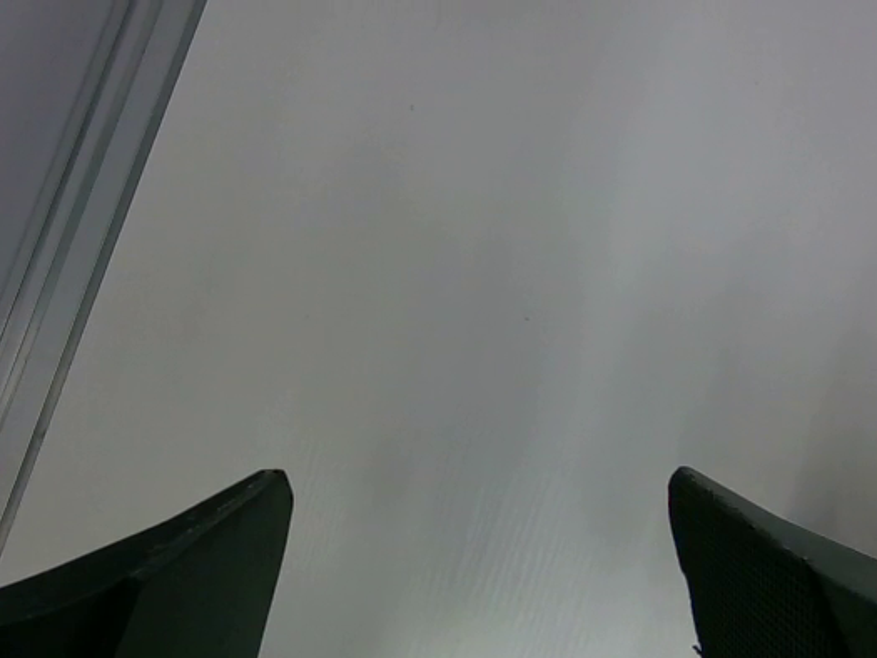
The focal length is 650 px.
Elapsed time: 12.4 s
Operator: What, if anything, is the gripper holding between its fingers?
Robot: Nothing visible.
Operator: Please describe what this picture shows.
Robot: The picture shows two dark gripper fingers in front of a largely plain, pale grey surface, with narrow parallel strips or grooves running diagonally at the upper left.
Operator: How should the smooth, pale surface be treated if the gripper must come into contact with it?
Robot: Touch it lightly and avoid scraping.
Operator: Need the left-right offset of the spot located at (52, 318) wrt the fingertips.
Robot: Estimate: 28.2 cm to the left.
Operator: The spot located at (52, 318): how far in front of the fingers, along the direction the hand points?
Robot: Estimated 23.6 cm.
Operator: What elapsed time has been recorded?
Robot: 12.4 s
